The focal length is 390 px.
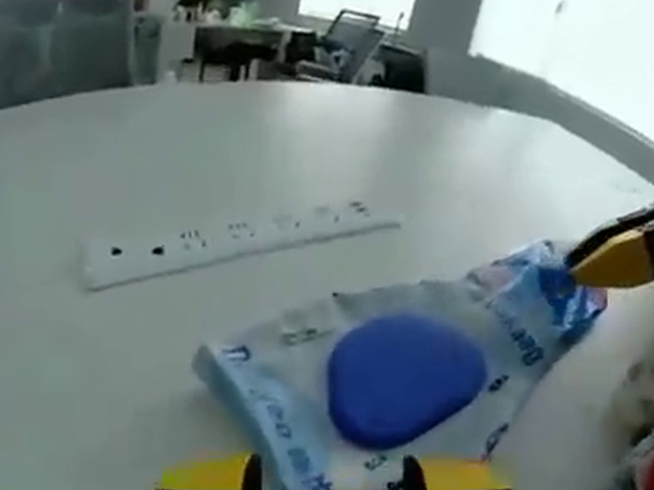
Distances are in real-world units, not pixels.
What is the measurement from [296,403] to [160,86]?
0.685m

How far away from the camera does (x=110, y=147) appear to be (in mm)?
420

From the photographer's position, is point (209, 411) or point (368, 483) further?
point (209, 411)

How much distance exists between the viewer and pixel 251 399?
171 millimetres

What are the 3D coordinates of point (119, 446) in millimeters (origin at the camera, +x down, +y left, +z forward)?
(96, 104, 157)

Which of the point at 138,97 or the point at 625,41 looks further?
the point at 625,41

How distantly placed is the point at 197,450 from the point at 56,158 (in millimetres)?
406

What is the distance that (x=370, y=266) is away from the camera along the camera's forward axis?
29.8 centimetres

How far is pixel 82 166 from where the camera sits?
377mm

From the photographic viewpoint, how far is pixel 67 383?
0.582 feet

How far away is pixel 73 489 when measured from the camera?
0.131 m

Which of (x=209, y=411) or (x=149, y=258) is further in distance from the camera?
(x=149, y=258)

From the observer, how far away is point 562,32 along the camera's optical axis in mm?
1671

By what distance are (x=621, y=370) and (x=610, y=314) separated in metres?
0.072

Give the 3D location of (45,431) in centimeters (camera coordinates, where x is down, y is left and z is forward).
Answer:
(9.3, 15.1, 15.1)

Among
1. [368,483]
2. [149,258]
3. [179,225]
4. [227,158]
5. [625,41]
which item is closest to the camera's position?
[368,483]

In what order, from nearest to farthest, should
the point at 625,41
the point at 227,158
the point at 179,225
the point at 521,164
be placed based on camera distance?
the point at 179,225
the point at 227,158
the point at 521,164
the point at 625,41

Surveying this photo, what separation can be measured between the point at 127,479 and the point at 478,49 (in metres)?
2.655

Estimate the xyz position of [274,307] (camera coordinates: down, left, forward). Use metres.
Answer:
(0.040, 0.034, 0.249)

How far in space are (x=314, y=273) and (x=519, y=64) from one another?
7.525 feet

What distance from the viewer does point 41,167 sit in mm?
368

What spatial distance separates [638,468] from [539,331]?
14.3cm

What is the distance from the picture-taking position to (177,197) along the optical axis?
1.126 feet
